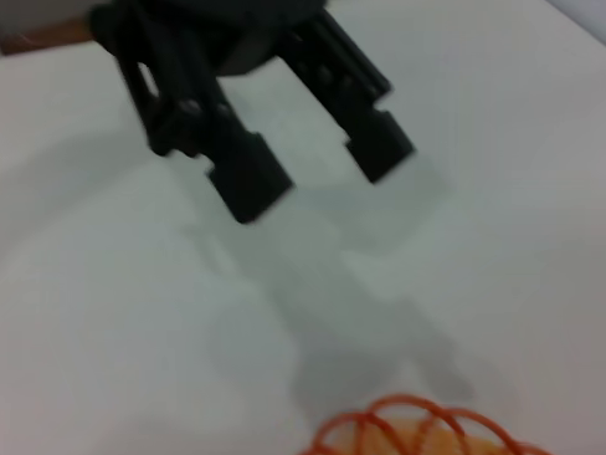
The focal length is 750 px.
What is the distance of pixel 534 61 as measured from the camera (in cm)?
61.6

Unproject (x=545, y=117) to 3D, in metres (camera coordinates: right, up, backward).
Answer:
(0.177, 0.080, -0.561)

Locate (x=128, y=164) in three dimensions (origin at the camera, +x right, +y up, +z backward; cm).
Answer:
(-11.9, 4.3, -51.1)

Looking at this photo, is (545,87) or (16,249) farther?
(545,87)

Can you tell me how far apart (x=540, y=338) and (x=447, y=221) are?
0.098 metres

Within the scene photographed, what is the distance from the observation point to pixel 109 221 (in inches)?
18.45

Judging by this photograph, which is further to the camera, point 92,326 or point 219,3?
point 92,326

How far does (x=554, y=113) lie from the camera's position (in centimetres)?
56.4

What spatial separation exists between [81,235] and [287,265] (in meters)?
0.129

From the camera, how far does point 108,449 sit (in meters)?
0.354

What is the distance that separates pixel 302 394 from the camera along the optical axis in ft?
1.245

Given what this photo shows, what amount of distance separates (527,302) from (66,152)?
1.045 ft

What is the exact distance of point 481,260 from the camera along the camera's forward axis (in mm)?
452

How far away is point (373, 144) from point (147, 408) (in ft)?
0.594

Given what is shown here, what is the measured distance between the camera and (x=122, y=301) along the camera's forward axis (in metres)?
0.421

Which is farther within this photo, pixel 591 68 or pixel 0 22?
pixel 0 22

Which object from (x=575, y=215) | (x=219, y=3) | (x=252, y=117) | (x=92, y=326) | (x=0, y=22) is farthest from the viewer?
(x=0, y=22)

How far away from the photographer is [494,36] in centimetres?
64.6

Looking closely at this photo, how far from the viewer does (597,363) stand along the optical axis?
39.9 centimetres

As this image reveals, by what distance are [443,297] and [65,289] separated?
21.6cm

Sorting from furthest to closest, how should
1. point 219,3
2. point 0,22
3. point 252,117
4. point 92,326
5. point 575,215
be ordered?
point 0,22 → point 252,117 → point 575,215 → point 92,326 → point 219,3

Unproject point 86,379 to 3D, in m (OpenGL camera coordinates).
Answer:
(-0.111, -0.078, -0.383)

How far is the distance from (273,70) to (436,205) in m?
0.193
